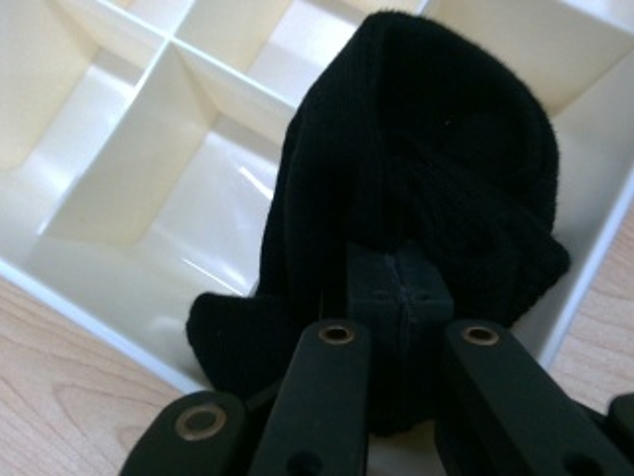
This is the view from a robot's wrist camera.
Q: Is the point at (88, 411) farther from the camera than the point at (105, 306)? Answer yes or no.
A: Yes
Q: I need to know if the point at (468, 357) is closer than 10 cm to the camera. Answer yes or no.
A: Yes
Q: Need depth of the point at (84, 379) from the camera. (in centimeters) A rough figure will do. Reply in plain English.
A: The depth is 16 cm.
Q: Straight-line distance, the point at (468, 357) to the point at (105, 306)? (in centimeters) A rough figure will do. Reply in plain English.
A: ~7 cm
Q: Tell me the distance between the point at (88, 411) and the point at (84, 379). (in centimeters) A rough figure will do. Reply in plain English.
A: Around 1 cm, point to point.
